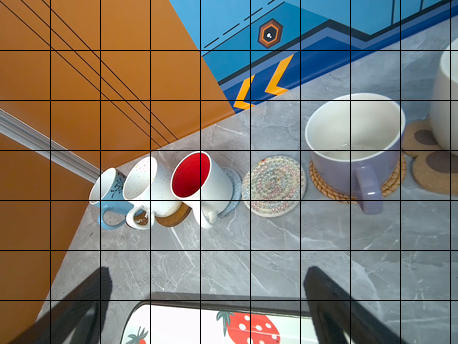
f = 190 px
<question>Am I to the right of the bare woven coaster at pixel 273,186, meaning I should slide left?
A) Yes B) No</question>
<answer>B)</answer>
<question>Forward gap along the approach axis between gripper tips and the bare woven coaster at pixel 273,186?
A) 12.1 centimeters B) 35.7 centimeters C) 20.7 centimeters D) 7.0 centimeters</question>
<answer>C)</answer>
